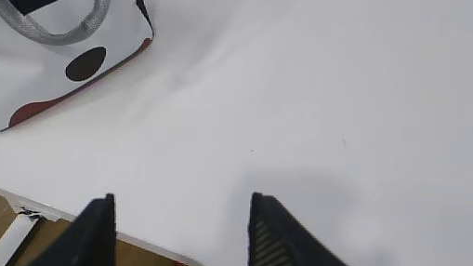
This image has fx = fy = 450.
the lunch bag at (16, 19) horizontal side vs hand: left
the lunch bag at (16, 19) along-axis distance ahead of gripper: 318 mm
